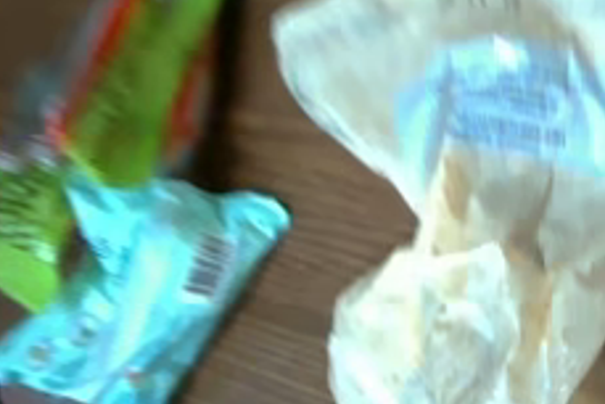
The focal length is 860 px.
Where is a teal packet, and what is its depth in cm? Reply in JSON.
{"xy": [104, 349], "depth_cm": 32.9}
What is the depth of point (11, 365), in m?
0.343
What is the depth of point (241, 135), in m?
0.355
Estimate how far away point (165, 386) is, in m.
0.353
